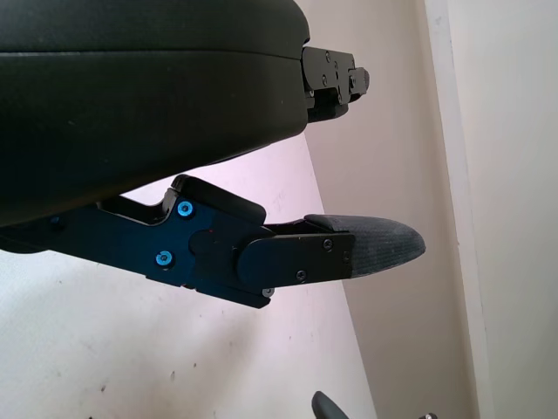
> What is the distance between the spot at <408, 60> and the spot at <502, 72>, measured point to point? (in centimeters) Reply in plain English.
About 13.3 centimeters, straight-line.
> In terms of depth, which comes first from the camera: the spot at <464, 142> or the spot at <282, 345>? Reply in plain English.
The spot at <282, 345> sits closer.
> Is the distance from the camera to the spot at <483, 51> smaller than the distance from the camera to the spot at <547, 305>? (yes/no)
Yes
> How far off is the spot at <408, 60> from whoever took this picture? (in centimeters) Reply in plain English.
51.7 centimeters, roughly.
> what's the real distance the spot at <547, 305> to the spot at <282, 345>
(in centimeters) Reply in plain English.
Looks like 50.3 centimeters.
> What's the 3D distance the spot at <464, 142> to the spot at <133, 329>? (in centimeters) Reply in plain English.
Straight line: 52.3 centimeters.
